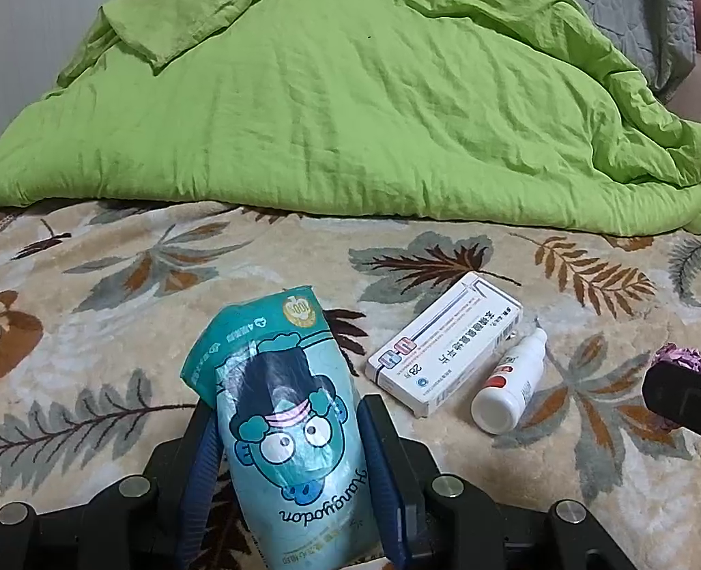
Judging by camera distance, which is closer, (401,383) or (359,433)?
(359,433)

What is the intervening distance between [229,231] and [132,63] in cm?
28.8

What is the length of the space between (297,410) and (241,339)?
24 millimetres

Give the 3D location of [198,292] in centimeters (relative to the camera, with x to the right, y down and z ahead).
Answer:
(-11.2, 0.5, 29.6)

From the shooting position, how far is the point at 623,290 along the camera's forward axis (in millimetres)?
354

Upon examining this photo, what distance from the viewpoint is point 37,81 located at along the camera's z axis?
2.205ft

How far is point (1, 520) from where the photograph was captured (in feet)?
0.17

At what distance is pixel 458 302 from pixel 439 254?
0.12 m

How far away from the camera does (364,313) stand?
31.5cm

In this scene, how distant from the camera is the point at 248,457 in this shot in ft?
0.31

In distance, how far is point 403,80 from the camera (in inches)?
19.72

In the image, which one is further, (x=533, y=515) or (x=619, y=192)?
(x=619, y=192)

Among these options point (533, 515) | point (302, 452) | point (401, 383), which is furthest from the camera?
point (401, 383)

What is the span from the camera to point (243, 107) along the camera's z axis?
0.44 meters

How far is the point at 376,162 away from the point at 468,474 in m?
0.34

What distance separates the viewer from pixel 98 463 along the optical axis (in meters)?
0.18

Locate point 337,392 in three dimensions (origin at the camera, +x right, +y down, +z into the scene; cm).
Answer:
(-0.3, 2.8, 10.9)

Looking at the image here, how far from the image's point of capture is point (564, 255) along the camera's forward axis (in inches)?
16.34

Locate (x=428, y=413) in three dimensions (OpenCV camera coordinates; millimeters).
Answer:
(47, 75, 238)

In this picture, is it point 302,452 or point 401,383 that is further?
point 401,383

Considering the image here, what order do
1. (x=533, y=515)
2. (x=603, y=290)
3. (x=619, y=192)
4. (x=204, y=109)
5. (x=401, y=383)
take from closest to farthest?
(x=533, y=515) < (x=401, y=383) < (x=603, y=290) < (x=204, y=109) < (x=619, y=192)

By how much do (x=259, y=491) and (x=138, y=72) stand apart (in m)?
0.53

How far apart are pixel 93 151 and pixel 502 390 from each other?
477 millimetres
